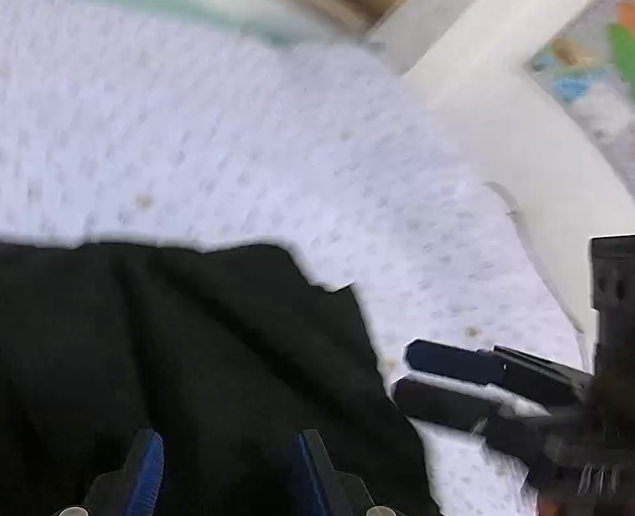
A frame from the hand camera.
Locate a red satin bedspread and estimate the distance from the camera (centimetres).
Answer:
I don't see any red satin bedspread in this image.
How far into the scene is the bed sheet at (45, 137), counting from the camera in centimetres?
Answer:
33.5 cm
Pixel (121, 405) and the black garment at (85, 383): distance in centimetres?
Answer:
2.3 cm
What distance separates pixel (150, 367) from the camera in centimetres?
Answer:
20.4 cm
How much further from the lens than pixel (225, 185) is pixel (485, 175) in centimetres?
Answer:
48.9 cm
